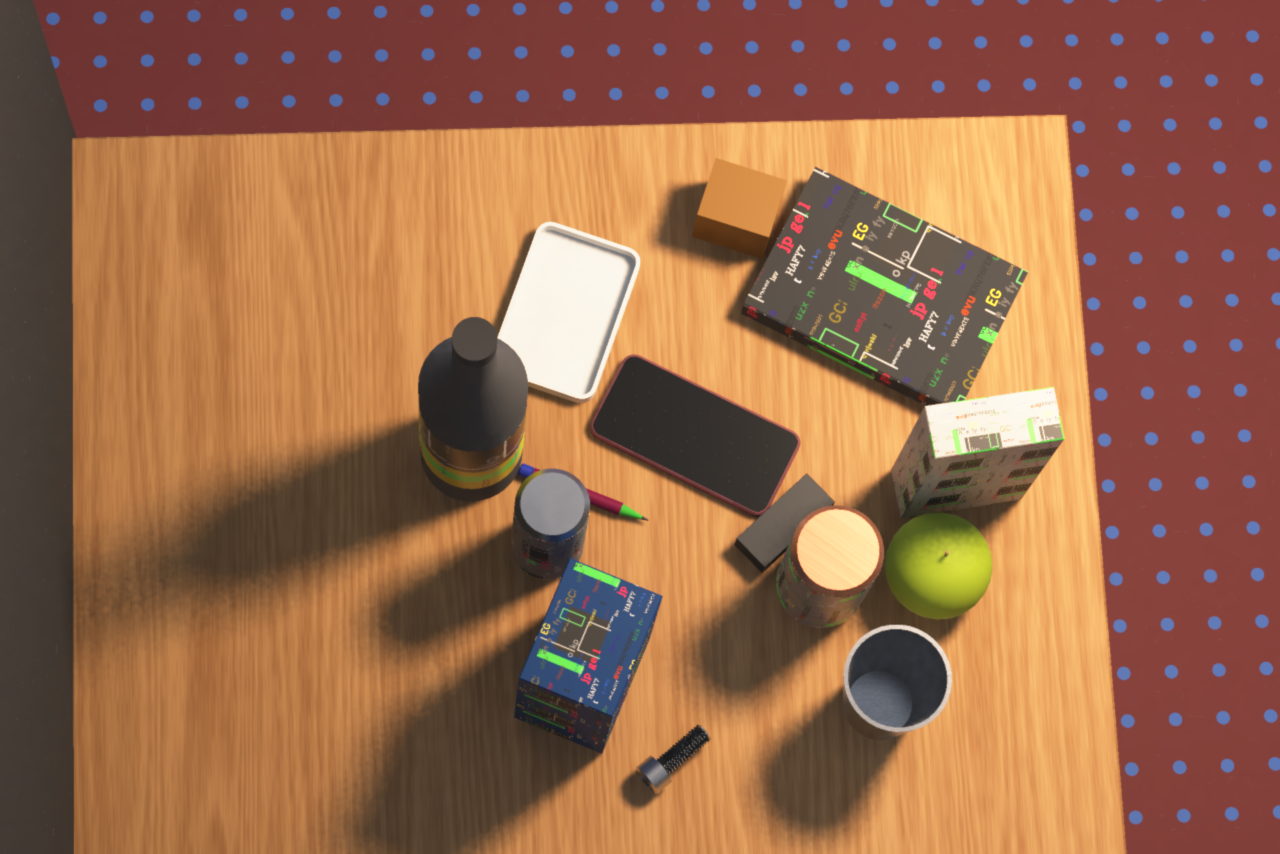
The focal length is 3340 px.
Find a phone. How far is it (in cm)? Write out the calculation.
Location: (695, 435)
Edge pixels: (606, 391), (783, 478)
Size in pixels = √((783 − 606)² + (478 − 391)²) = 197 px
Real size ≈ 14.7 cm
Depth = focal length × real size ÷ size in pixels = 3340 × 14.7 ÷ 197 = 249.2 cm
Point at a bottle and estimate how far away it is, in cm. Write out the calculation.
Location: (472, 412)
Edge pixels: (419, 409), (526, 409)
Size in pixels = 526 − 419 = 107 px
Real size ≈ 7.3 cm
Depth = focal length × real size ÷ size in pixels = 3340 × 7.3 ÷ 107 = 227.9 cm
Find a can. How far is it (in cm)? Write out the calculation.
Location: (829, 566)
Edge pixels: (788, 546), (869, 587)
Size in pixels = √((869 − 788)² + (587 − 546)²) = 91 px
Real size ≈ 6.4 cm
Depth = focal length × real size ÷ size in pixels = 3340 × 6.4 ÷ 91 = 234.9 cm
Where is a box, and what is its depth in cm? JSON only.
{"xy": [976, 452], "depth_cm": 231.4}
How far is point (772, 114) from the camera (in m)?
3.310
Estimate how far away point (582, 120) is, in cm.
329.7
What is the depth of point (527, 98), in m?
3.299
